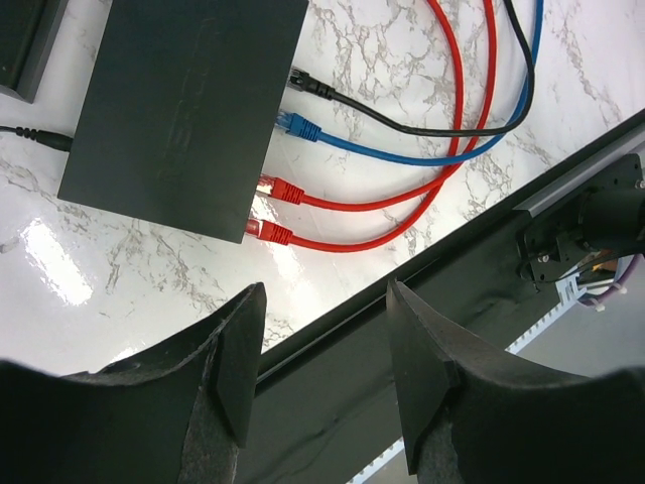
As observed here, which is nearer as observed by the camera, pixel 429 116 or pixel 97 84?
pixel 97 84

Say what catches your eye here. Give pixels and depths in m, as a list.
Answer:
- flat matte-black rectangular switch (181, 100): 0.220 m

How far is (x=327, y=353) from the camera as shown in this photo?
306mm

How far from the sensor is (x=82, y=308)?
0.765 ft

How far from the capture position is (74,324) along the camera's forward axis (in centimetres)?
23.2

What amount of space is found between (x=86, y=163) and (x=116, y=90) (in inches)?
1.65

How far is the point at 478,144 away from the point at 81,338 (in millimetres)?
333

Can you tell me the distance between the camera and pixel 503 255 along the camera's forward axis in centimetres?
37.6

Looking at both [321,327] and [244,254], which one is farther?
[321,327]

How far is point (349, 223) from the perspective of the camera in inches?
11.92

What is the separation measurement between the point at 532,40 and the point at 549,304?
259 mm

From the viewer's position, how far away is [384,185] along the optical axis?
31.2 centimetres

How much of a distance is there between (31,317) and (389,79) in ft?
0.938

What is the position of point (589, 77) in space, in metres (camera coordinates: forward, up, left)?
(0.404, 0.172, -0.269)

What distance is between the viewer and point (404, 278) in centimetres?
33.9

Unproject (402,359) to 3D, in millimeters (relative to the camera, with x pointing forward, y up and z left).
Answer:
(119, -35, -22)

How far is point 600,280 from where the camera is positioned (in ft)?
1.456
